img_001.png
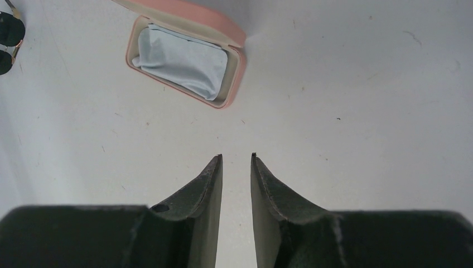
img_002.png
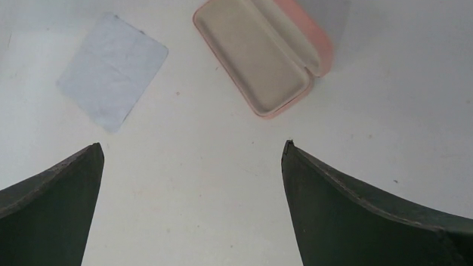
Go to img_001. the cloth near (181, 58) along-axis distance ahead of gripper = 0.18 metres.
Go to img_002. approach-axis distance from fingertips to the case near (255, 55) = 0.21 metres.
